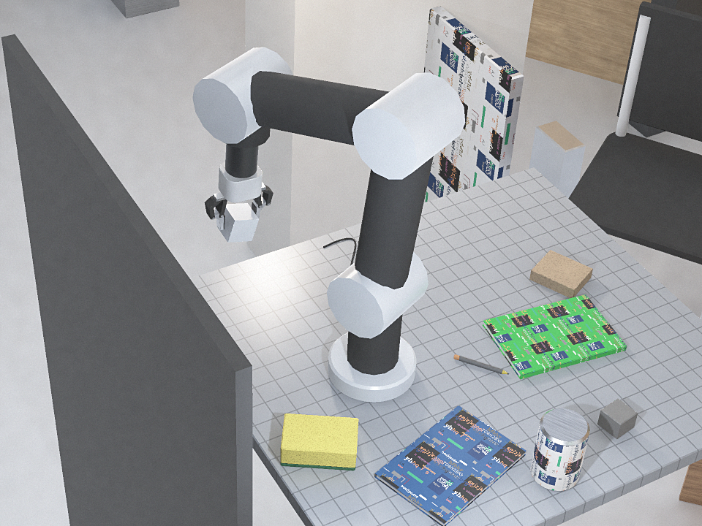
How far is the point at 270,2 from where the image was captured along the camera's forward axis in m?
3.267

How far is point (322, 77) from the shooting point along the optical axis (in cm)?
332.2

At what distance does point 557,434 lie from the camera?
6.447ft

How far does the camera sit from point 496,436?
82.35 inches

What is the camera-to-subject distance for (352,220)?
368.6 centimetres

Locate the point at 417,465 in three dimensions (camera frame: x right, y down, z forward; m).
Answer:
(0.101, 0.307, 2.039)

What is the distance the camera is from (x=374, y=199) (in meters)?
1.924

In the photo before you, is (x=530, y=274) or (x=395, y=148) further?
(x=530, y=274)

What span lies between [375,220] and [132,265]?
0.428 m

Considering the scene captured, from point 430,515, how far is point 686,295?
6.738 feet

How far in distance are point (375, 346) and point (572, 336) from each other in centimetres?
37.4

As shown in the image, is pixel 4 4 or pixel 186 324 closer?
pixel 186 324

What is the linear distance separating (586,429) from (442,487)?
23.0 centimetres

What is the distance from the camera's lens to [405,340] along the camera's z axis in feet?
7.259

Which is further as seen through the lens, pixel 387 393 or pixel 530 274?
pixel 530 274

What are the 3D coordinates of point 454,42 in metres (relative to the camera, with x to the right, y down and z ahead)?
(0.254, -0.544, 3.313)

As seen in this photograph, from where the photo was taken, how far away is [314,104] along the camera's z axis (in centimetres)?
191.6
